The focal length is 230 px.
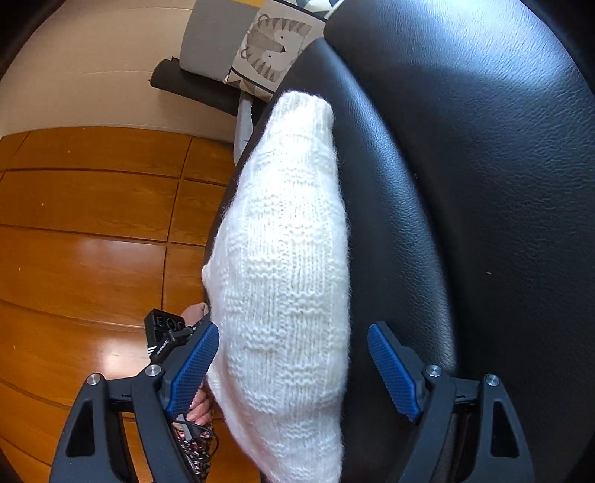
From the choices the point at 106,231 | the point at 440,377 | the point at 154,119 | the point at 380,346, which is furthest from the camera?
the point at 154,119

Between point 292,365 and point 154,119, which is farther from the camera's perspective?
point 154,119

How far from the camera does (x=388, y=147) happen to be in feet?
0.423

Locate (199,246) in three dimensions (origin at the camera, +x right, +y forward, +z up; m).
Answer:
(-0.439, 1.004, 0.056)

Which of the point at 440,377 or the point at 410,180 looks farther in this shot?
the point at 410,180

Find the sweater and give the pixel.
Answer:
(290,260)

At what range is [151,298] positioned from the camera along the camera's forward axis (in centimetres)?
81.4

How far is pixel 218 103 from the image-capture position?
851 millimetres

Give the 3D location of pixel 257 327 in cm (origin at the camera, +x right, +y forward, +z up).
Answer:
(-1.9, 11.7, -3.7)

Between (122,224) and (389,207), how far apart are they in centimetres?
111.7

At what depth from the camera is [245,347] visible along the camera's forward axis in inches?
4.65

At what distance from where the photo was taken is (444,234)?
0.100m

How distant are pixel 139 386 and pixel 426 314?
130 millimetres

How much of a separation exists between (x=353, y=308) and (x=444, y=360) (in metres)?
0.068

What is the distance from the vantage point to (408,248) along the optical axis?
11.2 cm

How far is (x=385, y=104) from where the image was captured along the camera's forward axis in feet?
0.442

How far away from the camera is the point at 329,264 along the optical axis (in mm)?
123

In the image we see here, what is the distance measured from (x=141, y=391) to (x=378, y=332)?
0.109m
